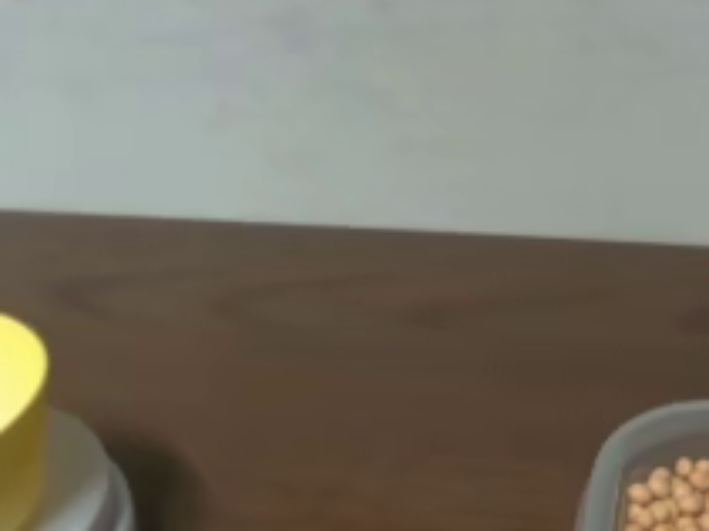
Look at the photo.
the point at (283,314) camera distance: 55.3 centimeters
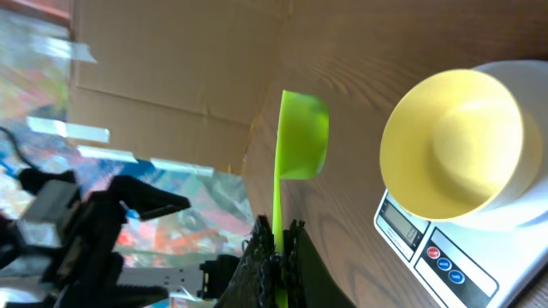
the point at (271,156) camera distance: 80.7 centimeters
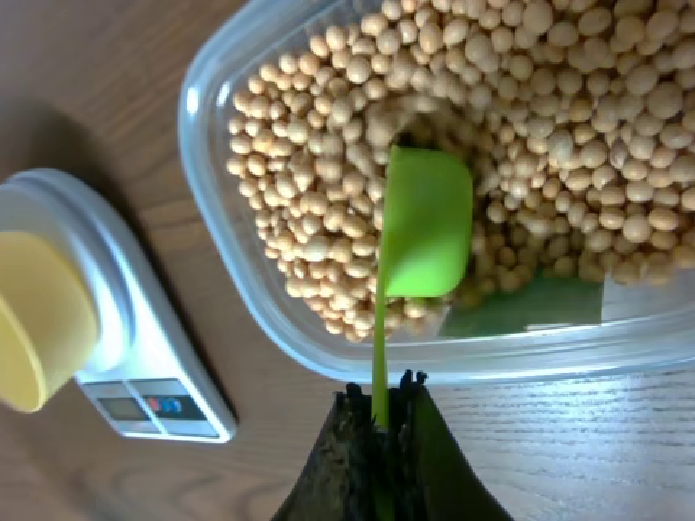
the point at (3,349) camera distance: 33.7 centimeters
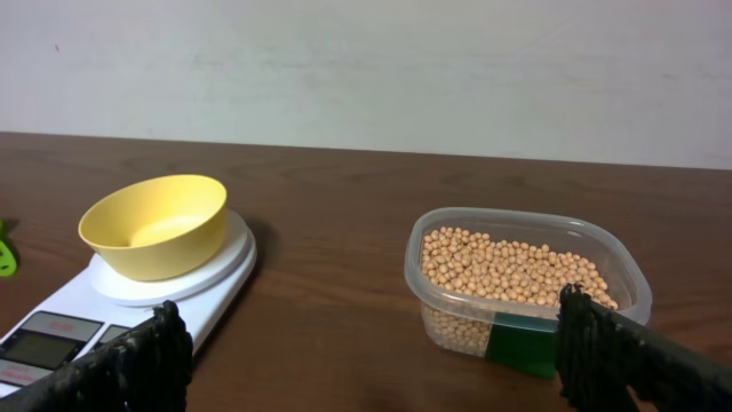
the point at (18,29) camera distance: 65.1 centimeters
